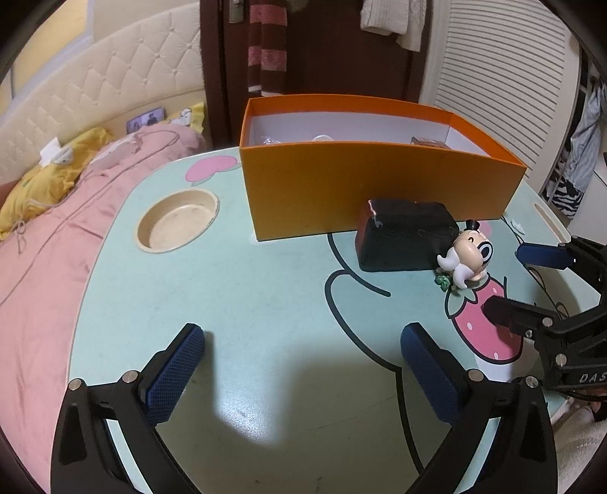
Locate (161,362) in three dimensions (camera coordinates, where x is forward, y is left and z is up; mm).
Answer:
(72, 55, -40)

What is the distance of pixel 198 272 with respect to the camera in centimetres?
14.1

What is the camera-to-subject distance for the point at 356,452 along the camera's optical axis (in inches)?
2.96

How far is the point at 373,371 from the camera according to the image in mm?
101

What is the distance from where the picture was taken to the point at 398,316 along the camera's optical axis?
121mm

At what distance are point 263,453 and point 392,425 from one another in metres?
0.060

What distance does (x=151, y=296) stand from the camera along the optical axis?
0.127 metres

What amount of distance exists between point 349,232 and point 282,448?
0.138 m

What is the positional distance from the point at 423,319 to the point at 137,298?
178mm

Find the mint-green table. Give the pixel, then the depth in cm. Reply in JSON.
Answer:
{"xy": [266, 342], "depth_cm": 11.2}

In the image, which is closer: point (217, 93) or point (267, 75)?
point (267, 75)

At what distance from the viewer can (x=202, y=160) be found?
0.244m

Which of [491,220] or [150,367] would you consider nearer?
[150,367]

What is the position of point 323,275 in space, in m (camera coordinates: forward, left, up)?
(0.140, -0.013, -0.010)

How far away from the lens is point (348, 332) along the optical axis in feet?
0.380

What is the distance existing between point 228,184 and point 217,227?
63 millimetres

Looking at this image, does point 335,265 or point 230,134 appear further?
point 230,134

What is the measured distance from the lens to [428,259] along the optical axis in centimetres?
13.1
